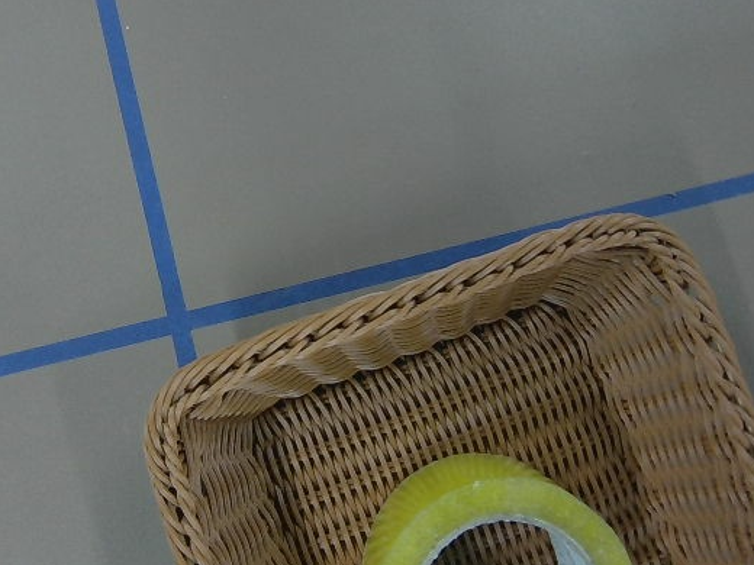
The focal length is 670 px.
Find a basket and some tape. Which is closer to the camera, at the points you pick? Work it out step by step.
Basket: at (572, 351), depth ~ 33.6 cm
Tape: at (464, 491), depth ~ 28.1 cm
Depths: 28.1 < 33.6
Answer: tape
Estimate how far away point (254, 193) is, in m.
0.36
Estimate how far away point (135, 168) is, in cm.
36.0
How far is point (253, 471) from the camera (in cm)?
32.6
